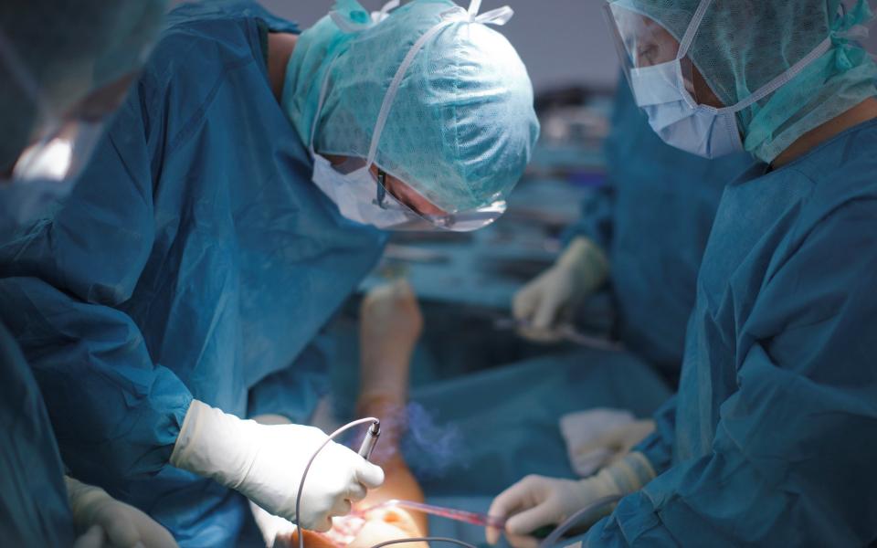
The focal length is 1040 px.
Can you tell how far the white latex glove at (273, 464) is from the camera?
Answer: 36.9 inches.
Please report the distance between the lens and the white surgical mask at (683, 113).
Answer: 37.9 inches.
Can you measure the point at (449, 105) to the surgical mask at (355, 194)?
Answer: 6.2 inches.
